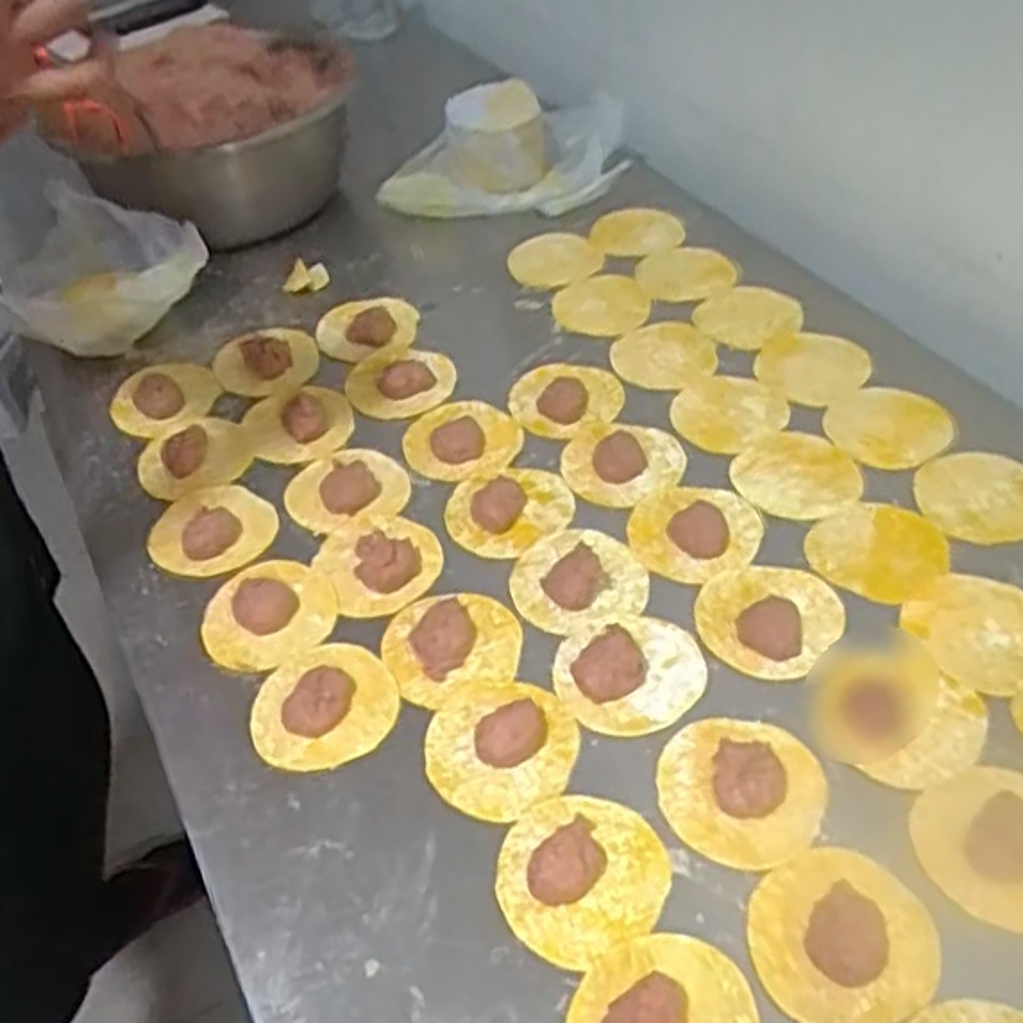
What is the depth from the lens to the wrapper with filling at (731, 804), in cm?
51.8
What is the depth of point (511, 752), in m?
0.531
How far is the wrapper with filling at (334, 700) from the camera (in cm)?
57.6
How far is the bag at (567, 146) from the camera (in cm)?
95.7
